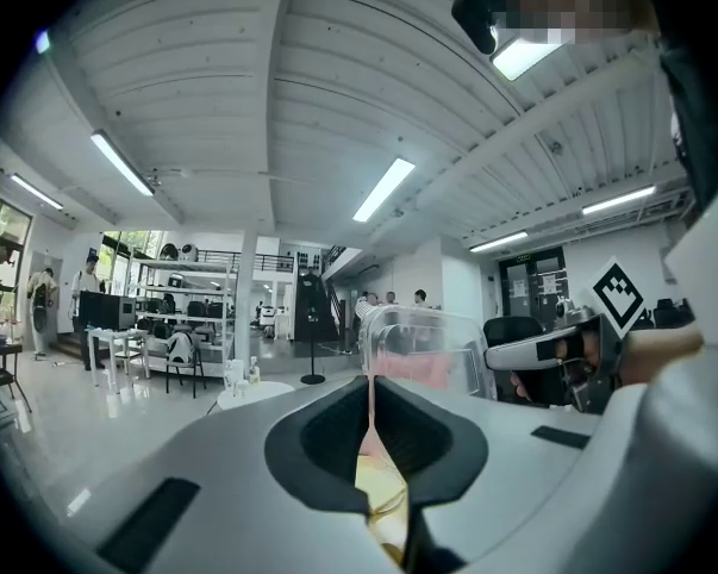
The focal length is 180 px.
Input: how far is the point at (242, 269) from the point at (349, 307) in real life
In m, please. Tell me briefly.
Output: My estimate is 3.21 m.
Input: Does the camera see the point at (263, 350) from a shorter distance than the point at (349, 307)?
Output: yes
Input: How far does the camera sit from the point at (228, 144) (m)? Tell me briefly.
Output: Approximately 1.39 m.
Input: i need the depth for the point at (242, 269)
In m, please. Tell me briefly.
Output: I'd estimate 2.88 m.
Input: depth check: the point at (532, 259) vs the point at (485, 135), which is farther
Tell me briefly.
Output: The point at (532, 259) sits farther back.
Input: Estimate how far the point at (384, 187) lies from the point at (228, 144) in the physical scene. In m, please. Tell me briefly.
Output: Close to 1.77 m.
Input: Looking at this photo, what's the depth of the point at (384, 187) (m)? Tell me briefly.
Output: Around 1.69 m.
